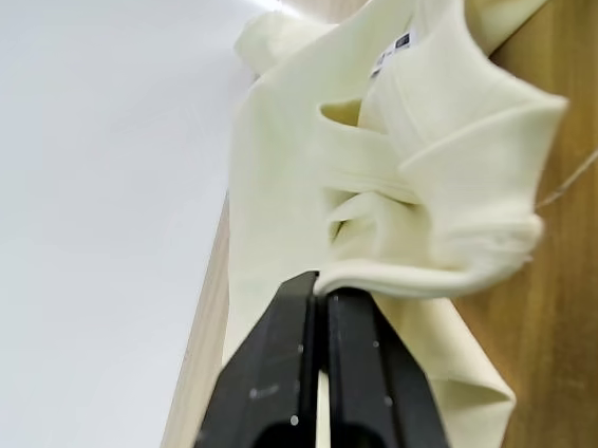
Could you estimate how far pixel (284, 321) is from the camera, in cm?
6.6 centimetres
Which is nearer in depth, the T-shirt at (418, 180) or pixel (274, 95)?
the T-shirt at (418, 180)
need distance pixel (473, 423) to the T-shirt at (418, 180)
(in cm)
8.2 centimetres
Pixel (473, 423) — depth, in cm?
9.9 centimetres
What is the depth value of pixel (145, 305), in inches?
19.4 inches
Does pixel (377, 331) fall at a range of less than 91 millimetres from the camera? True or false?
true
